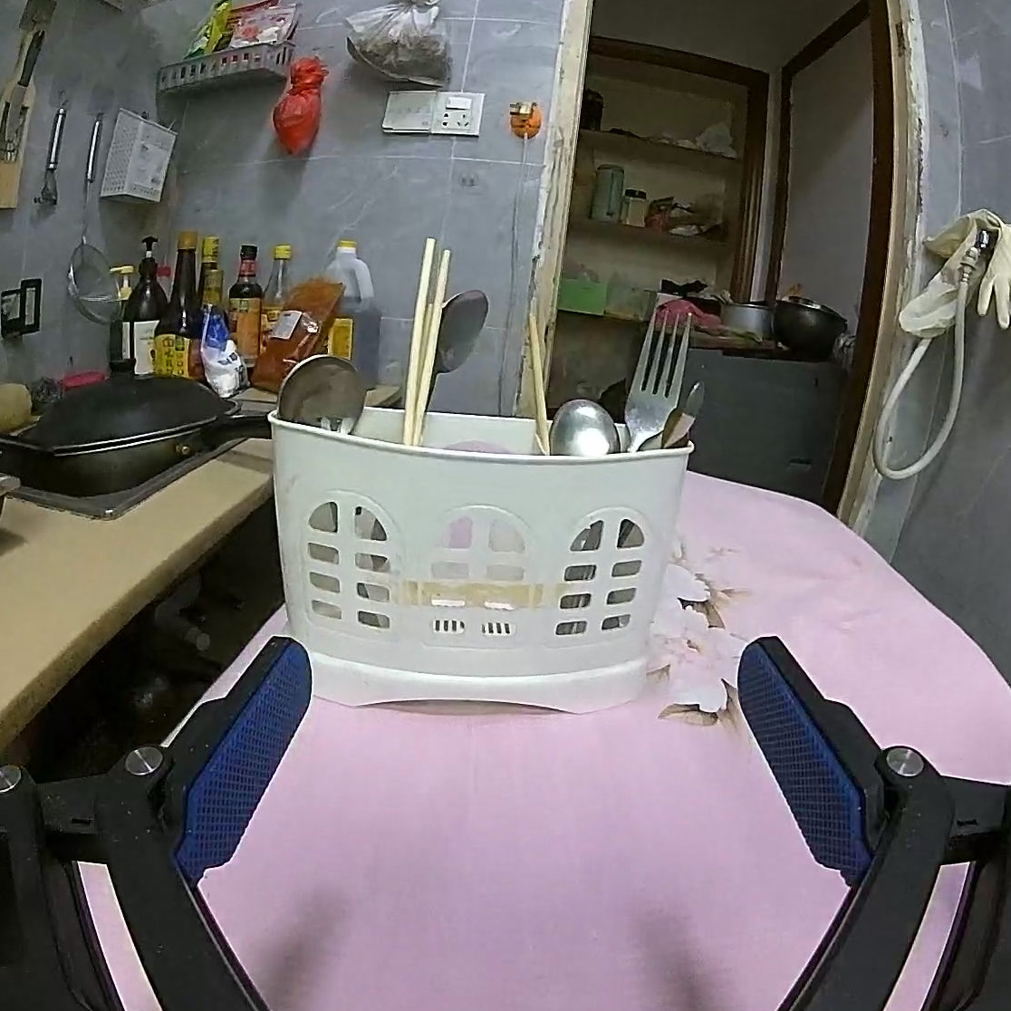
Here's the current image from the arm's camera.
[INFO] farther from camera (the white slotted utensil caddy at [442, 572] vs the dark wok at [110, 437]): The dark wok
[INFO] the white slotted utensil caddy at [442, 572]_width: 174 mm
